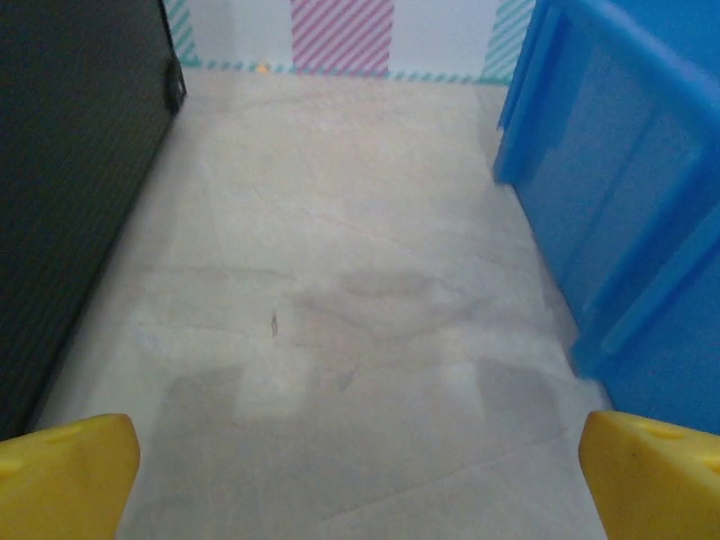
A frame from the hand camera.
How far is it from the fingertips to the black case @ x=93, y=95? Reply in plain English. Measured from the fingertips, the black case @ x=93, y=95 is 7.0 in away.
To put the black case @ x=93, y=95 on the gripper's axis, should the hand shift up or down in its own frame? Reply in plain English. In the gripper frame, the vertical direction toward the black case @ x=93, y=95 is up.
